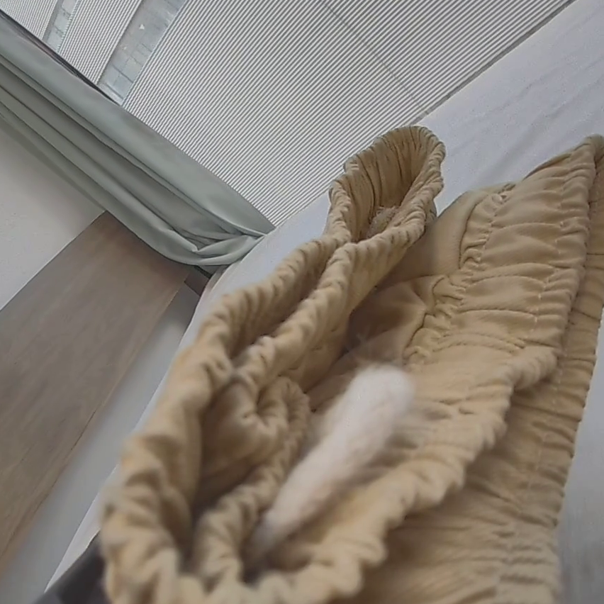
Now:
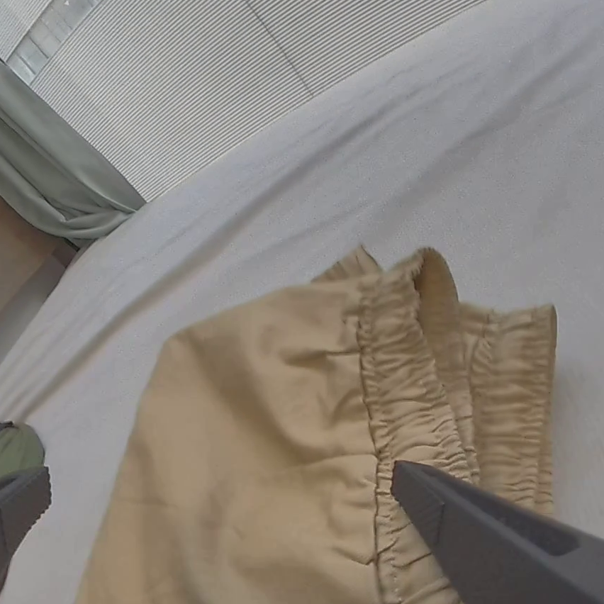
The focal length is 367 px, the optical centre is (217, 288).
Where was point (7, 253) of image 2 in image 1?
[144, 285]
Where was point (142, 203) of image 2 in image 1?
[271, 226]
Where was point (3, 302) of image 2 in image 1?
[147, 332]
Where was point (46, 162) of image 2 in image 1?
[173, 195]
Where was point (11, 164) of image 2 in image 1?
[139, 200]
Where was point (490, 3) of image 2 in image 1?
out of view
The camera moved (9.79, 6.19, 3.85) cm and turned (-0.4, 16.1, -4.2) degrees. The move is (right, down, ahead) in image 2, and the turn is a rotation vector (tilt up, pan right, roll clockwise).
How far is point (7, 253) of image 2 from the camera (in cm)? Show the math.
In image 1: (144, 285)
Lens distortion: too large to triangulate
Estimated depth ≈ 108.5 cm
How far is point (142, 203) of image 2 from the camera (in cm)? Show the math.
In image 1: (271, 226)
Lens distortion: small
Corrected for the turn = (271, 226) rotated by (0.4, -16.1, 4.2) degrees = (172, 224)
Parallax in x = 172 - 142 = 30 px
Pixels from centre = 172 - 217 = -45 px
Depth = (focal length · move right - pixels from centre · move ahead) / parallax = (367 · 9.79 - (-45) · 3.85) / 30 = (3592.93 - (-173.25)) / 30 = 3766.18 / 30 = 125.5 cm
